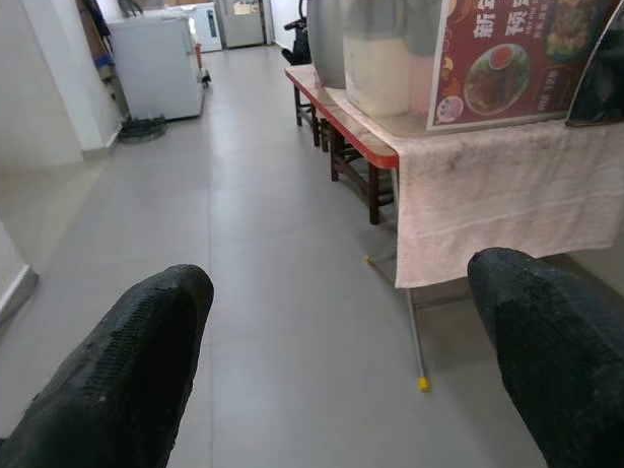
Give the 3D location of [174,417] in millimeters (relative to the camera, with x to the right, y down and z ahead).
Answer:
(-25, 34, 76)

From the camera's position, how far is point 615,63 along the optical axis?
1.737 ft

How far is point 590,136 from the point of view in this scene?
575 millimetres

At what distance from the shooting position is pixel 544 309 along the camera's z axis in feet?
0.234

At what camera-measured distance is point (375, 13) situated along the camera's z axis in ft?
1.932

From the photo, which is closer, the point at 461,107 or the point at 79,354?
the point at 79,354

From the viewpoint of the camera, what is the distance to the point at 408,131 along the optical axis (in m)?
0.598

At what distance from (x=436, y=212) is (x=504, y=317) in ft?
1.837

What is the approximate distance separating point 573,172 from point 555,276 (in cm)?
63.8

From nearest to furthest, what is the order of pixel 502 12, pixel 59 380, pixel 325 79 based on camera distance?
pixel 59 380, pixel 502 12, pixel 325 79

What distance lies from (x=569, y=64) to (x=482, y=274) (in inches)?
24.18

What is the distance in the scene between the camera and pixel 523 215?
647 millimetres

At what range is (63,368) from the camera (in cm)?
6.6

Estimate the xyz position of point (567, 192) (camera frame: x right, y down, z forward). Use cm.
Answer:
(39.0, -6.3, 62.7)

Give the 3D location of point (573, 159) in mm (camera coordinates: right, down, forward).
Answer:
(381, -108, 599)

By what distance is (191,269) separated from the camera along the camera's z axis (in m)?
0.098

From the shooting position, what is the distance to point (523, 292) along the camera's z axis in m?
0.078

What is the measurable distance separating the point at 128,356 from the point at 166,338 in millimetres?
11

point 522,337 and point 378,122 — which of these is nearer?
point 522,337

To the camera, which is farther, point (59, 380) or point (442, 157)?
point (442, 157)

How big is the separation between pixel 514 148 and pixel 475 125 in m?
0.064

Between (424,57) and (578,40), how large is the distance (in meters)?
0.214

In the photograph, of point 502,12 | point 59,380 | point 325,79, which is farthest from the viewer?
point 325,79
